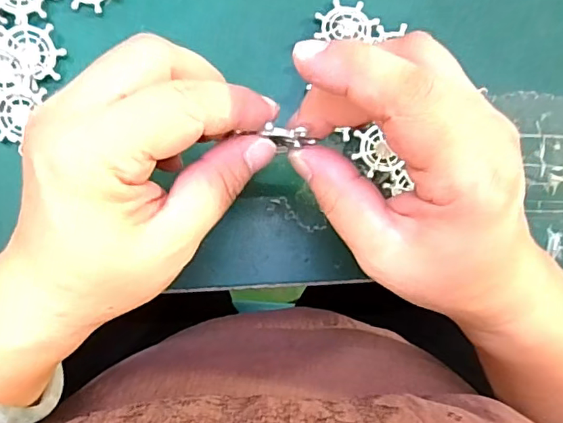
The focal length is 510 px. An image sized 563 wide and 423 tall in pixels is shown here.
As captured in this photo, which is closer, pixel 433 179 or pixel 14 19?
pixel 433 179

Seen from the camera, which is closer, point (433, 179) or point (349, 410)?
point (433, 179)

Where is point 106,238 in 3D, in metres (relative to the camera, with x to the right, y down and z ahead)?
(-0.059, 0.010, 0.169)

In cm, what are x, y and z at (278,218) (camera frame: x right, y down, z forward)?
(-0.2, 0.6, 27.4)

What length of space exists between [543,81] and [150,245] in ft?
0.758

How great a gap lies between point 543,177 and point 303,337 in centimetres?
15.7

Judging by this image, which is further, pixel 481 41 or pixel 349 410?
pixel 481 41

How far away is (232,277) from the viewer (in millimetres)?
270

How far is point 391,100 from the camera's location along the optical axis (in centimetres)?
16.2

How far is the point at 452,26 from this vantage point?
29.0 cm

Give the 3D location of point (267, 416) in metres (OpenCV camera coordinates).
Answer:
(-0.006, 0.083, 0.195)

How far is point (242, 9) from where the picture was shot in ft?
0.940

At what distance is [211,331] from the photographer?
31.3 centimetres

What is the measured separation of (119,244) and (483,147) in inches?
4.83

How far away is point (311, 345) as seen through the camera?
0.292 m

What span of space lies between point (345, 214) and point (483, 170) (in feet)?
0.175

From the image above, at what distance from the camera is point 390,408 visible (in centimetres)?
20.9

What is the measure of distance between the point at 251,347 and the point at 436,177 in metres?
0.167

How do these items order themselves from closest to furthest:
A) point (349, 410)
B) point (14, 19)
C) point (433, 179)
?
1. point (433, 179)
2. point (349, 410)
3. point (14, 19)

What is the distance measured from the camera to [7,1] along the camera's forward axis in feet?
0.898

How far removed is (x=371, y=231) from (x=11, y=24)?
210 millimetres

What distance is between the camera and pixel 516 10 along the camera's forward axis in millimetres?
296

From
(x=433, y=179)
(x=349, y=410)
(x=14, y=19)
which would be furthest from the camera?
(x=14, y=19)
